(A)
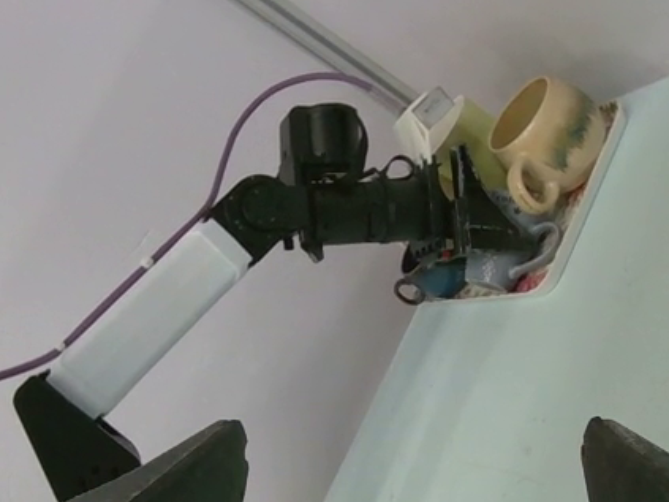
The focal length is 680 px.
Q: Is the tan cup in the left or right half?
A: right
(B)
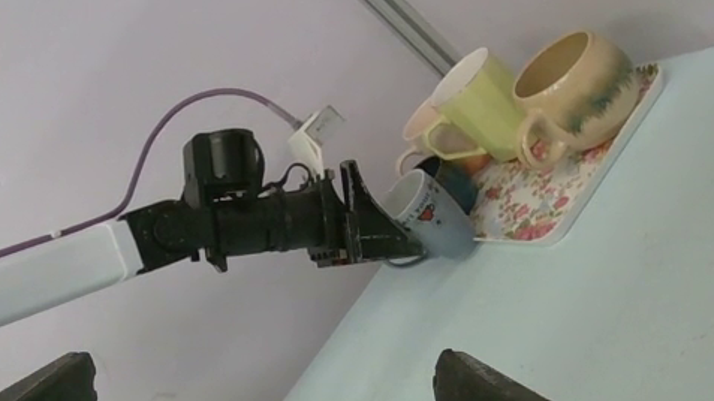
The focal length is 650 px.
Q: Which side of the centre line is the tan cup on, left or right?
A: right
